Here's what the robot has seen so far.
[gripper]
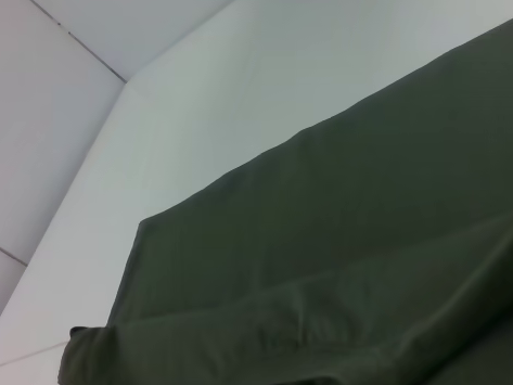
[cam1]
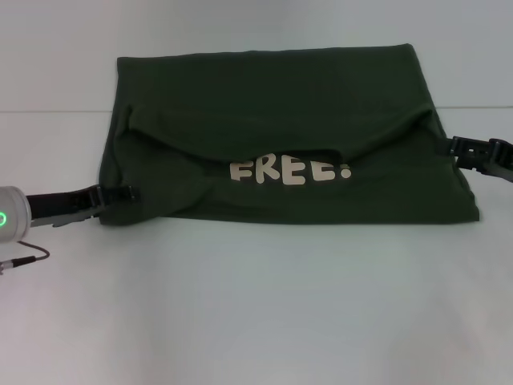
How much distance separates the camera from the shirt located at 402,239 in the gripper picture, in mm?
Roughly 418 millimeters
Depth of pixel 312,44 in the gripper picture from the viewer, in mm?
Roughly 704 millimeters
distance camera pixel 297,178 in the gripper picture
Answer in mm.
Roughly 558 millimeters
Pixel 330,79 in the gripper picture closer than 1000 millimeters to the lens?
Yes
